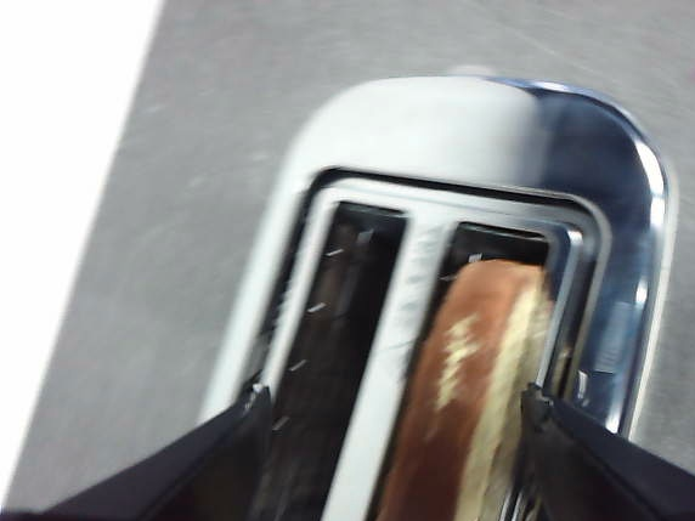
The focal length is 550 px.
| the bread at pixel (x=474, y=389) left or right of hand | Right. |
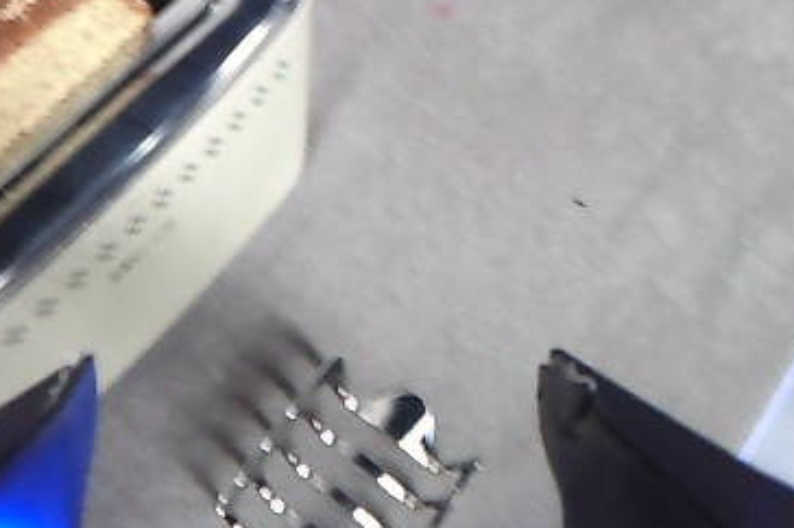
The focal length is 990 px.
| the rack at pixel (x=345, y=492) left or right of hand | Right. |
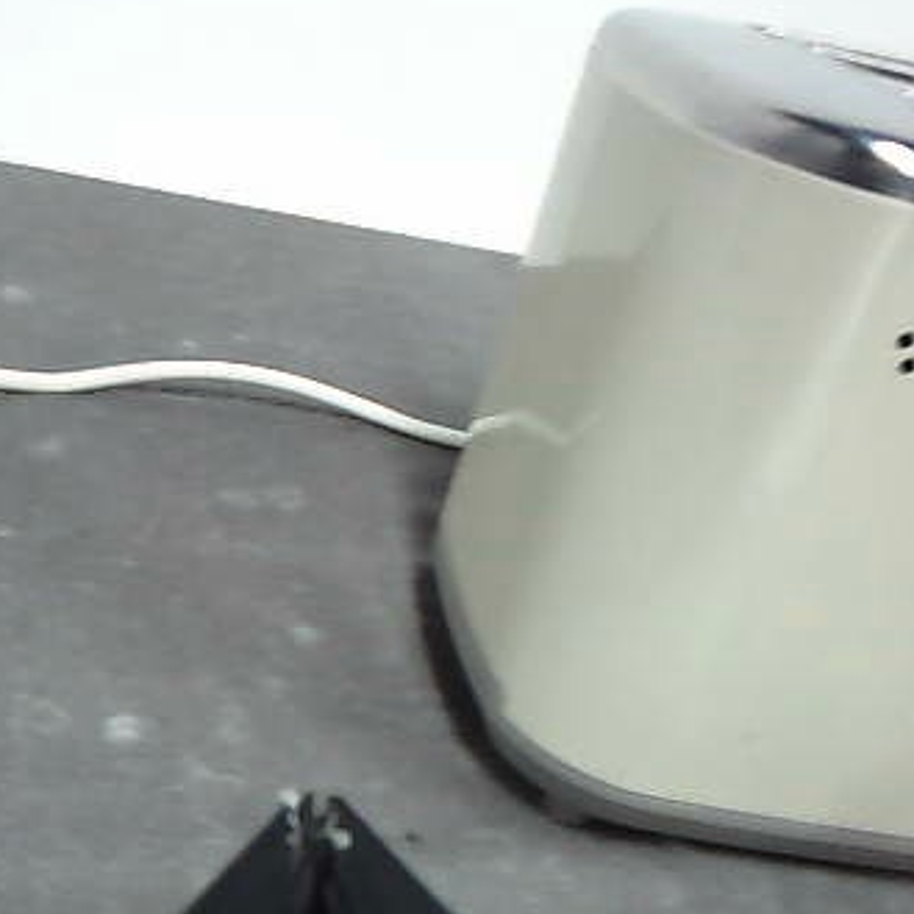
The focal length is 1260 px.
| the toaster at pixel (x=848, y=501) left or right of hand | Right. |
